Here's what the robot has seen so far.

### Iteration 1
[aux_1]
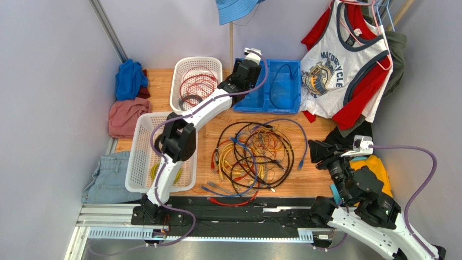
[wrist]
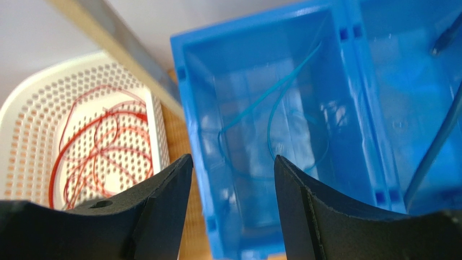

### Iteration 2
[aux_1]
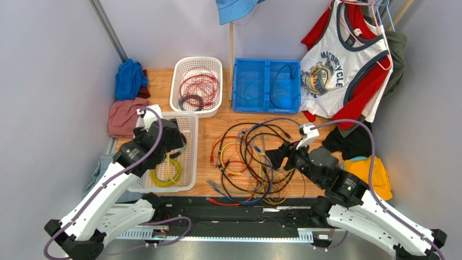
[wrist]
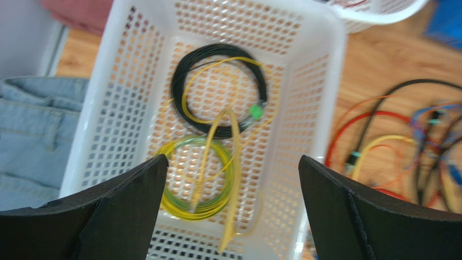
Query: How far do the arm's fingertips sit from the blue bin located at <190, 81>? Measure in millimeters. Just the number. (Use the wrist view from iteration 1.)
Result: 96
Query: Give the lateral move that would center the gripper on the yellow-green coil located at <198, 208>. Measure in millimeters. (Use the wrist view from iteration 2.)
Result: 52 to the left
